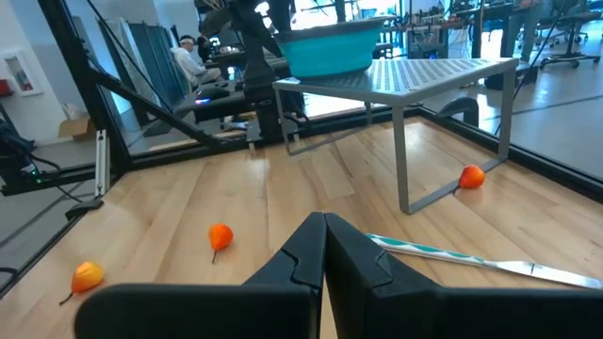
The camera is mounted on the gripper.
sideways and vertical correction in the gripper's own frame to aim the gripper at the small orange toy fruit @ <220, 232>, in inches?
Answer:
Go 4.3 in to the left and 5.9 in down.
